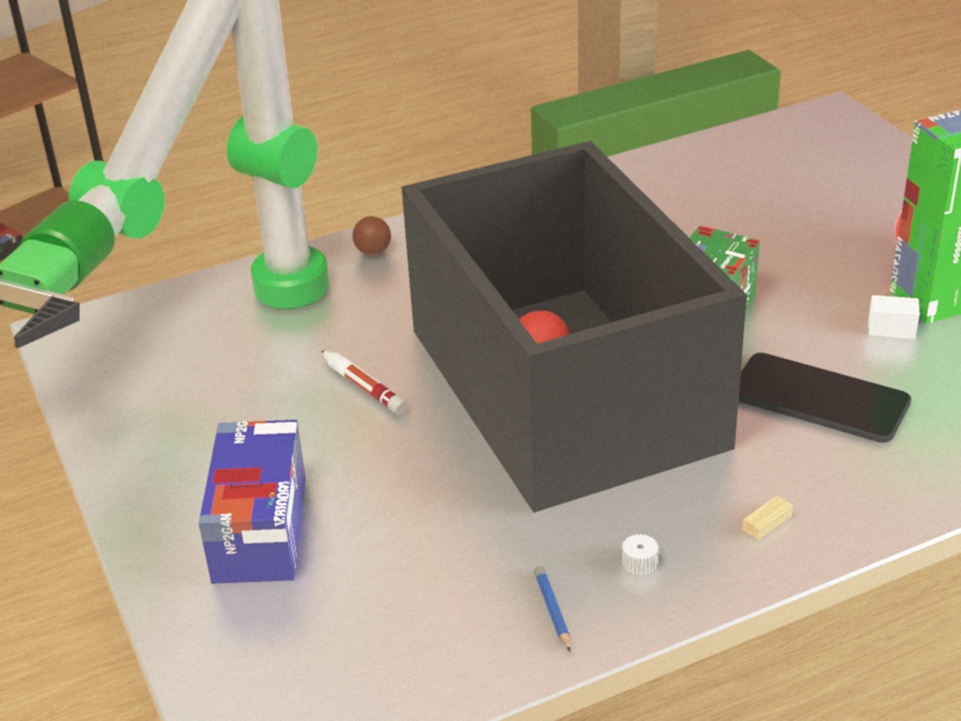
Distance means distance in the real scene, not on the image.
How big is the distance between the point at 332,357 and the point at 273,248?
0.15 metres

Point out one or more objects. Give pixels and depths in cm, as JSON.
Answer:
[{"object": "pencil", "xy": [553, 605], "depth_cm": 119.1}, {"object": "box", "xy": [253, 502], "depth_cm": 121.2}]

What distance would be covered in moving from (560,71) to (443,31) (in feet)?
1.25

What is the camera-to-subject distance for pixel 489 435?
1357mm

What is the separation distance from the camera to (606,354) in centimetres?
122.2

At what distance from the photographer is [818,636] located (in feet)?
6.85

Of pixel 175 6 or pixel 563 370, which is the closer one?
pixel 563 370

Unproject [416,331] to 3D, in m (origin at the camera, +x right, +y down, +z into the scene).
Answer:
(-0.065, -0.029, 1.507)

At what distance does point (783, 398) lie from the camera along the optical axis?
1391 mm

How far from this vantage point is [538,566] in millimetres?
1226

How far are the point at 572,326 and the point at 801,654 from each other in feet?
2.60

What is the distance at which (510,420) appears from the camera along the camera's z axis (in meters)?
1.28

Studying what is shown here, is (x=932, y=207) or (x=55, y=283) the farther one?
(x=932, y=207)

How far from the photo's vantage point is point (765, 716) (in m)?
1.98

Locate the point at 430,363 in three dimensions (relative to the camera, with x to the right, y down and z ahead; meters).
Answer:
(-0.050, 0.003, 1.471)

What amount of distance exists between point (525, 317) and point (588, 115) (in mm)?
1421

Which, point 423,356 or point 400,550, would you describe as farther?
point 423,356

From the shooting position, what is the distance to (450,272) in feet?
4.38
